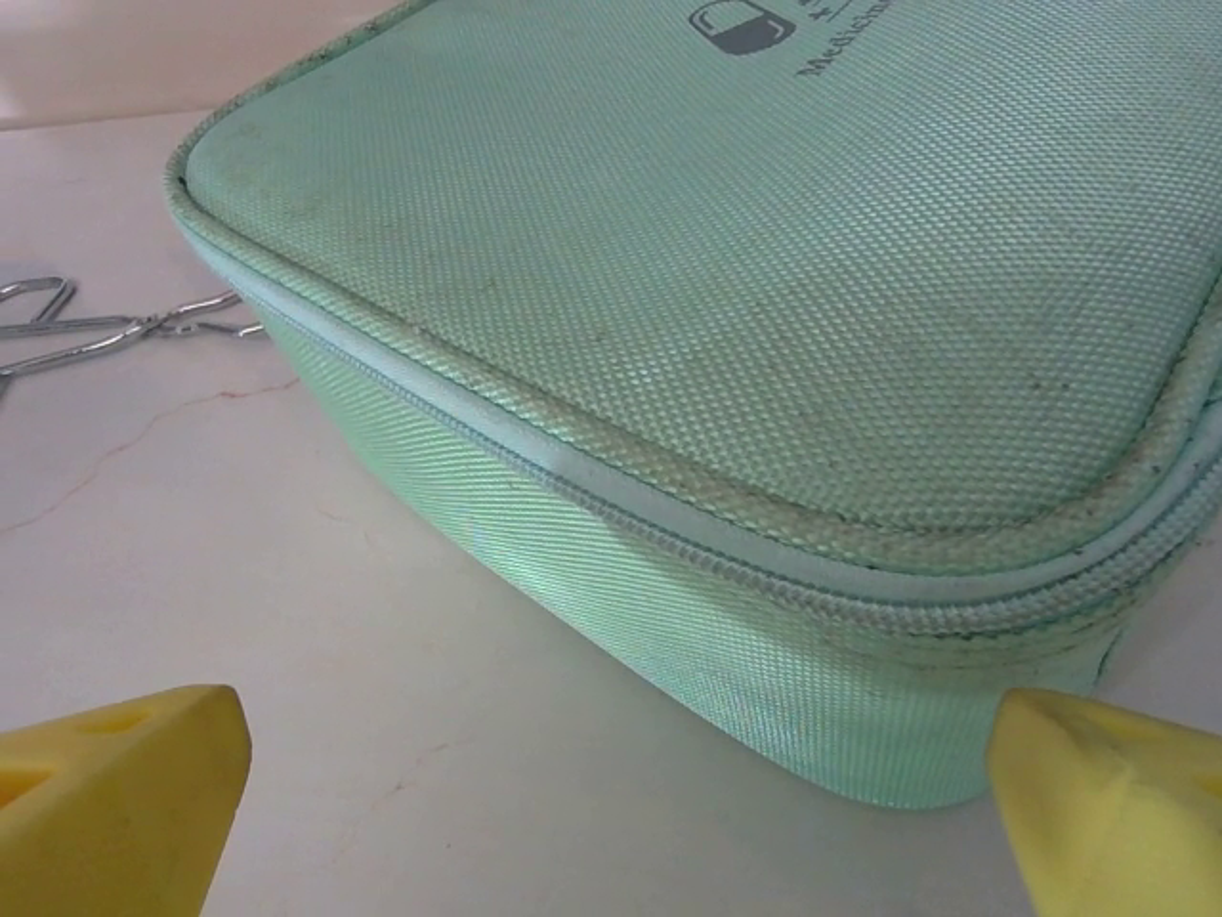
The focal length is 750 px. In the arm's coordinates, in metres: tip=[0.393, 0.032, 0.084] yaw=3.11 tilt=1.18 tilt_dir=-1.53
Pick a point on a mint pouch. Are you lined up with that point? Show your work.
Mint pouch: at (764, 306)
Going straight down, the gripper lands at: (676, 859)
Offset right in the picture ≈ 0.025 m
Offset up in the picture ≈ 0.055 m
Picture right, in the arm's axes = (cos(yaw), sin(yaw)) = (cos(3.11), sin(3.11)) = (-1.000, 0.032)
Picture up, in the arm's axes = (-sin(yaw), cos(yaw)) = (-0.032, -1.000)
Move = offset right * picture right + offset up * picture up = 0.025 * (-1.000, 0.032) + 0.055 * (-0.032, -1.000) = (-0.027, -0.054) m
Goal = tip + move = (0.393, 0.032) + (-0.027, -0.054) = (0.366, -0.022) m
Distance to move = sqrt((-0.027)^2 + (-0.054)^2) = 0.060 m
Lined up (within 0.02 m)? 0.060 >= 0.02, so no
